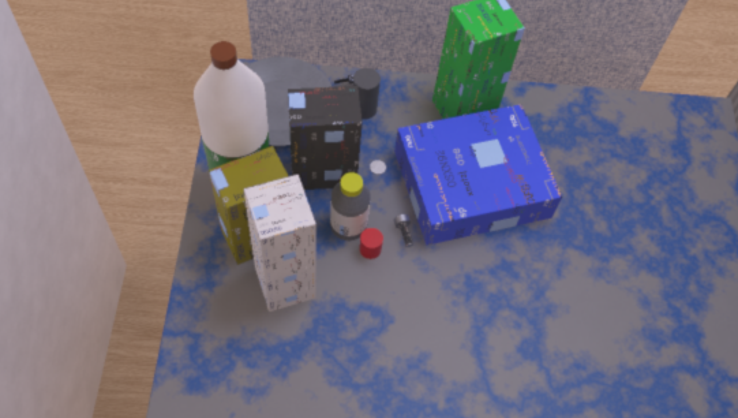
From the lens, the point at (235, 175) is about 41.3 inches away.
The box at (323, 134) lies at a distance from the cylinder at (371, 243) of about 6.6 inches.
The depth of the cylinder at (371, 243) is 45.5 inches.
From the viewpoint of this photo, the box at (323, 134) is 43.8 inches away.
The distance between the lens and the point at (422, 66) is 72.8 inches.
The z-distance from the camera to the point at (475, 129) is 48.3 inches.
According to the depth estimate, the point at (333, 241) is 47.0 inches from the camera.
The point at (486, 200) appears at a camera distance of 46.0 inches.
